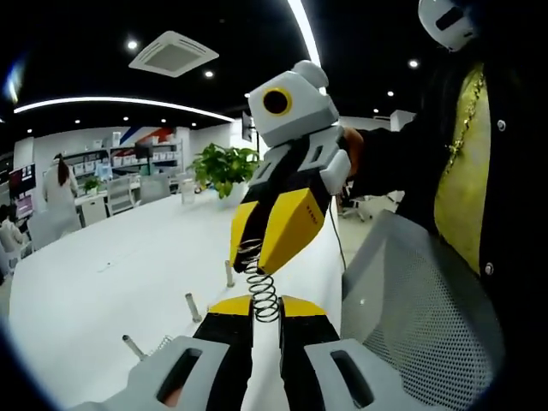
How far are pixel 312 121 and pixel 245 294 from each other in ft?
0.990

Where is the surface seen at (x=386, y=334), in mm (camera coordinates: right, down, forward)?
(148, 154, 154)

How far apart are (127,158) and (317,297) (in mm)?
6026

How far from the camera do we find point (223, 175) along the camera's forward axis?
2.677 feet

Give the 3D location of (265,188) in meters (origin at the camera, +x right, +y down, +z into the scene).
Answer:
(-0.003, -0.017, 0.130)

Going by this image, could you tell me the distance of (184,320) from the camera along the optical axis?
23.6cm

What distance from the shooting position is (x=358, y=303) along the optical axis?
0.926ft

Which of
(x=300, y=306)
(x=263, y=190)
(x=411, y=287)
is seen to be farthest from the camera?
(x=411, y=287)

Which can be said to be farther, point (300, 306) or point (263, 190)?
point (263, 190)

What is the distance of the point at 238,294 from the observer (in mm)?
311

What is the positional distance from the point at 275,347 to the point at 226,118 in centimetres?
651.8

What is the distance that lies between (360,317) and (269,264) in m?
0.272

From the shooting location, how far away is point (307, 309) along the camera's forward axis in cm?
8.4

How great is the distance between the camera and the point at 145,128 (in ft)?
15.138

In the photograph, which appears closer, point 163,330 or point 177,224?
point 163,330

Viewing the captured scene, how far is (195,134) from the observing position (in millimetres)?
6127

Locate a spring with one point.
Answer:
(261, 283)

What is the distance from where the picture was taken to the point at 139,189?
2317 mm
